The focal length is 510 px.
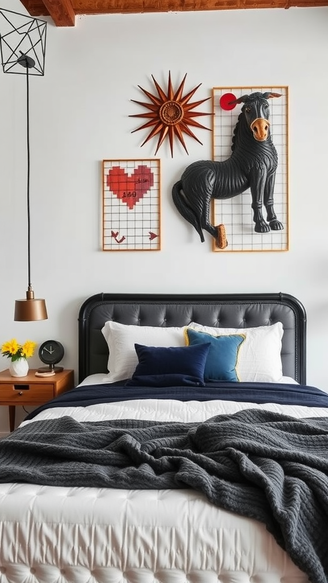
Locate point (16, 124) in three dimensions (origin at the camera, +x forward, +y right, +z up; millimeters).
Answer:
(3703, -1069, 1205)

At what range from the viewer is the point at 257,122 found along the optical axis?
135 inches

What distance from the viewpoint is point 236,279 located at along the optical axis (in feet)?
11.9

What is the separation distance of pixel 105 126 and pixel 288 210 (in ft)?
4.69

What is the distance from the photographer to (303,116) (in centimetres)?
359

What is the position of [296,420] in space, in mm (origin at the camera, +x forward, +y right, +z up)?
(2027, 524, -511)

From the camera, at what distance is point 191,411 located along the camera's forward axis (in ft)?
7.87

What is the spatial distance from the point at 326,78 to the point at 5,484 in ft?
10.8

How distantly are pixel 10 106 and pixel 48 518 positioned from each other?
3087 millimetres

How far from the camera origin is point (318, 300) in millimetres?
3596

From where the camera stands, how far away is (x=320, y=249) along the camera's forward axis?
11.8 feet

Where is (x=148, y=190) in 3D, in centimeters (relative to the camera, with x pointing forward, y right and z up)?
(364, -11, 72)

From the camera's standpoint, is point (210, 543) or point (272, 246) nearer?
point (210, 543)

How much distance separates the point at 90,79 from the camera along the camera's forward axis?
144 inches

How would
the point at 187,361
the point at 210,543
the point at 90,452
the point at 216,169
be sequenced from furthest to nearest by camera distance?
the point at 216,169 > the point at 187,361 > the point at 90,452 > the point at 210,543

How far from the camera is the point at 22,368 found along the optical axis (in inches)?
134

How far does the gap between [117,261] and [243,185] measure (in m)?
1.04

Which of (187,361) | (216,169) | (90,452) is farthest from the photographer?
(216,169)

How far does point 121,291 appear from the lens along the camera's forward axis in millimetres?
3670

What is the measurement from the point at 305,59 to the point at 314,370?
2176 millimetres

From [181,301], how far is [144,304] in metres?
0.25

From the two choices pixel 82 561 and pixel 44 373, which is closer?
pixel 82 561

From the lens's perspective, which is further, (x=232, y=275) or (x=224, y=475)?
(x=232, y=275)
